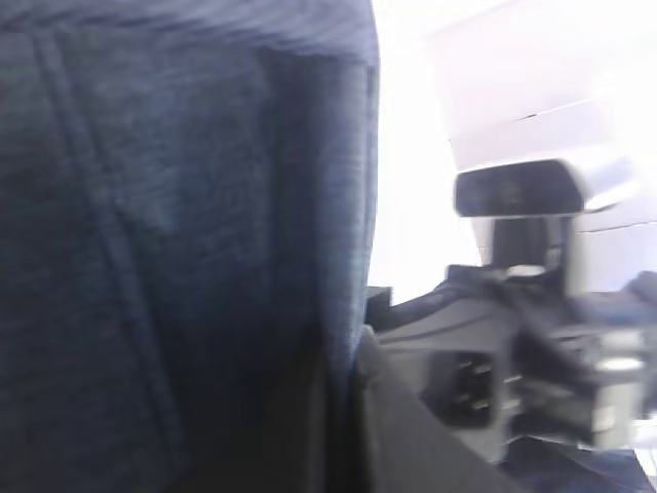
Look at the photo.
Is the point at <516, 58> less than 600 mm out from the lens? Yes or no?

No.

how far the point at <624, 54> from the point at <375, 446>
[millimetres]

About 929 mm apart.

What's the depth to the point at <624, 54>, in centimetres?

81.4 cm from the camera.

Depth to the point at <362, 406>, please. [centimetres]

8.3 cm or so.

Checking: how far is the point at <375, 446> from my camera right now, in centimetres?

Estimated at 7.1 cm.

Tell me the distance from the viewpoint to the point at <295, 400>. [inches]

Roughly 3.3 in.

